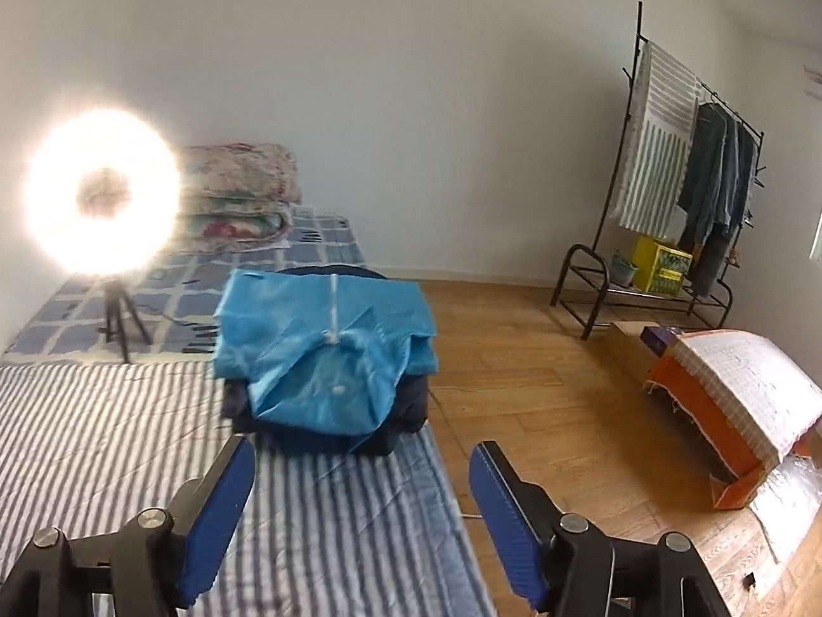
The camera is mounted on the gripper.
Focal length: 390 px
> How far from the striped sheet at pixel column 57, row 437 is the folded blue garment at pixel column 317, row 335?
~0.594 m
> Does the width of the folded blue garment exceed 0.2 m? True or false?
true
